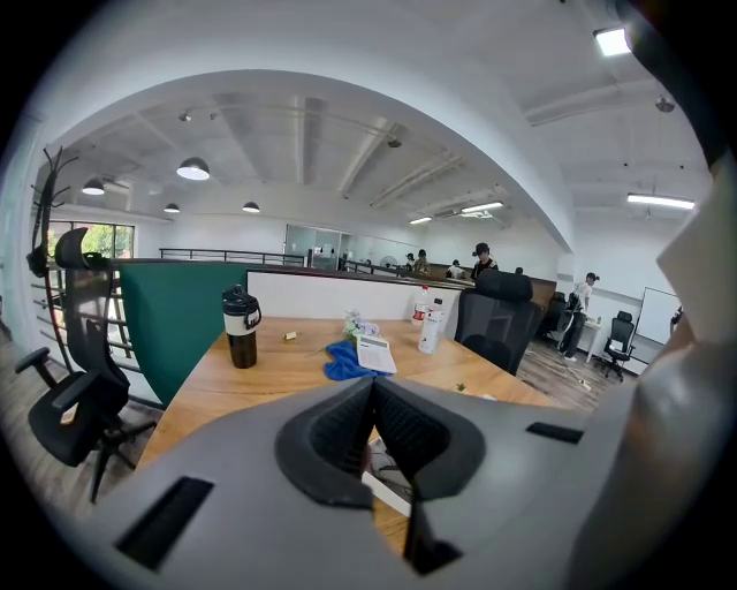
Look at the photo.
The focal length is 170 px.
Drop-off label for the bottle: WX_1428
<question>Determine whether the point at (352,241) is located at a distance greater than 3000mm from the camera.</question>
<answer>yes</answer>
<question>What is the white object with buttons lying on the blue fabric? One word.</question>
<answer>Calculator</answer>
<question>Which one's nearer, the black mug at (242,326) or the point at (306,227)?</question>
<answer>black mug at (242,326)</answer>
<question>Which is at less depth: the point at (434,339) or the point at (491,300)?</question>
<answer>point at (434,339)</answer>
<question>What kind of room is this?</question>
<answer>An open-plan office</answer>
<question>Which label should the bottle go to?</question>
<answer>The bottle should go to WX_1428.</answer>
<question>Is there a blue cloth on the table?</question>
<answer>Yes, there is.</answer>
